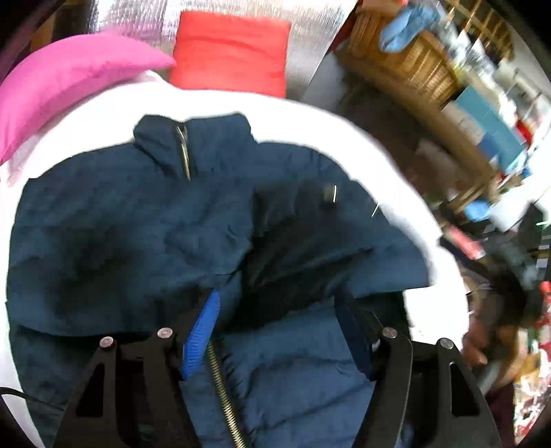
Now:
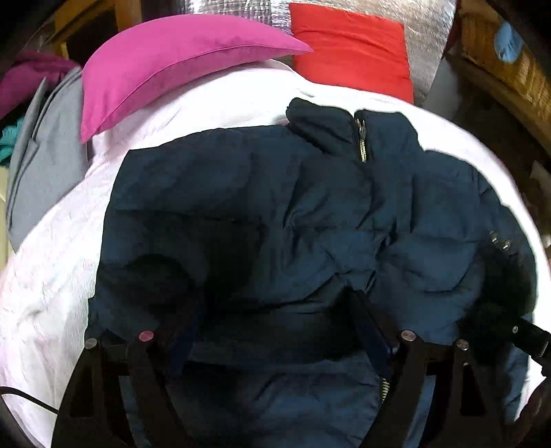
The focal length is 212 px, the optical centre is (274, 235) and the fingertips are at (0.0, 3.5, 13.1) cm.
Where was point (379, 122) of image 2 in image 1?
[204, 128]
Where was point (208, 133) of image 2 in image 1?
[76, 159]
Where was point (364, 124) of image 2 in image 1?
[186, 132]
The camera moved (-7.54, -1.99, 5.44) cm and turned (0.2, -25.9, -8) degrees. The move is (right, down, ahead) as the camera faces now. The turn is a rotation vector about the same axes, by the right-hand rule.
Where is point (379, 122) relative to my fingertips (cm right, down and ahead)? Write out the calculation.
In image 1: (204, 128)
Lens distortion: too large to triangulate
Depth by eye ≈ 17.5 cm
Right of the camera ≈ 10.7 cm
Down from the camera ≈ -11.6 cm
Offset = (right, down, depth) - fingertips = (10.7, -11.6, 17.5) - (0.0, 3.5, 13.1) = (10.7, -15.1, 4.4) cm
Would closing now pinch that exact spot? no
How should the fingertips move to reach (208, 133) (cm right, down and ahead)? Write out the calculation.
In image 1: (76, 159)
Lens distortion: too large to triangulate
Depth by eye ≈ 16.7 cm
Right of the camera ≈ -5.9 cm
Down from the camera ≈ -9.1 cm
Offset = (right, down, depth) - fingertips = (-5.9, -9.1, 16.7) - (0.0, 3.5, 13.1) = (-5.9, -12.6, 3.6) cm
Would closing now pinch that exact spot? no
